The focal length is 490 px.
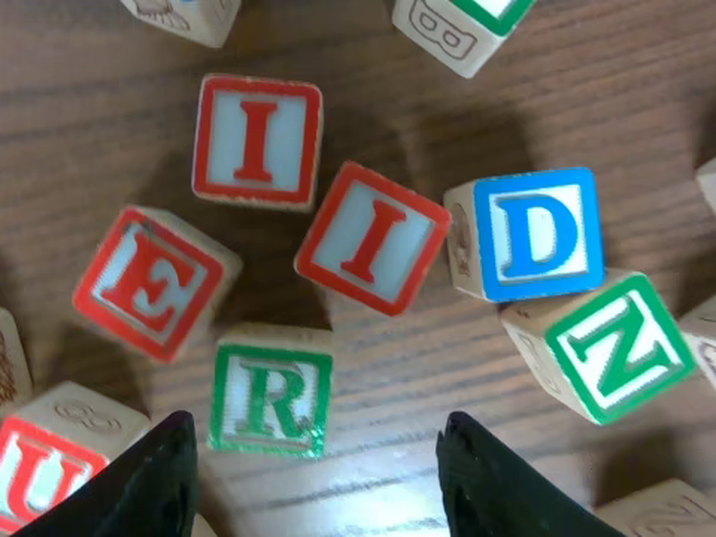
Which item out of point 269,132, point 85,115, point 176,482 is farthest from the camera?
point 85,115

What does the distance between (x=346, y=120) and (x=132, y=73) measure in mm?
67

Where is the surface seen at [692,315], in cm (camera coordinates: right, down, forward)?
(10.1, 1.4, 15.5)

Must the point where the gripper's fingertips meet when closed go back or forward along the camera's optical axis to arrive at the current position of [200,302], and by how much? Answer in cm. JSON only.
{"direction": "forward", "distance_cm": 2.3}

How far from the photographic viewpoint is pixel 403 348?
15.2 cm

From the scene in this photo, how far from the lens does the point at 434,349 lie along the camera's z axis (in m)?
0.153

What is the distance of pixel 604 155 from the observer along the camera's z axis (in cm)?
15.3

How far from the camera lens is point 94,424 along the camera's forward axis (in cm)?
12.8

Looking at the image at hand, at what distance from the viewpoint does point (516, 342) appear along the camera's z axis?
0.151 m

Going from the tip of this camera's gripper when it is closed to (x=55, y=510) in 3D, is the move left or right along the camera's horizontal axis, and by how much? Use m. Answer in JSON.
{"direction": "left", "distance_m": 0.028}

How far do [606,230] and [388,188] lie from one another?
3.04 inches

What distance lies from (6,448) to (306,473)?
0.085m

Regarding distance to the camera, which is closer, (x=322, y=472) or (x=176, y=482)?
(x=176, y=482)

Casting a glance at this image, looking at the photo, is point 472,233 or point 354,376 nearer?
point 472,233

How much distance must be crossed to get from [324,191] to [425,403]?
0.239 ft

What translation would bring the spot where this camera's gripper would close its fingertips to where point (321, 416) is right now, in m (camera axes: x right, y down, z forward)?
(0.000, 0.003, 0.027)

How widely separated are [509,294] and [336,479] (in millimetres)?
81

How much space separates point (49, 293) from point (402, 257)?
11.0cm

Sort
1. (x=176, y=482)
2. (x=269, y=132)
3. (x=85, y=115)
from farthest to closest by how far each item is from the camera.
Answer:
(x=85, y=115), (x=269, y=132), (x=176, y=482)

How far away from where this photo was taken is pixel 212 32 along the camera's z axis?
0.133m

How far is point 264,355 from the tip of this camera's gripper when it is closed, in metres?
0.031

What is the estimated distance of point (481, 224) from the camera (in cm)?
12.1

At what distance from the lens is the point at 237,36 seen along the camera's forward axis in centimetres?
14.3

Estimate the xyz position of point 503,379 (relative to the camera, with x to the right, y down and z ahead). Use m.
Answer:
(0.045, 0.035, 0.155)

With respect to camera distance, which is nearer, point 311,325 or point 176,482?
point 176,482

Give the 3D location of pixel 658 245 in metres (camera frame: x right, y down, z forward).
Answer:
(0.091, -0.007, 0.156)

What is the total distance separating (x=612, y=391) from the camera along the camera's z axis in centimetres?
12.5
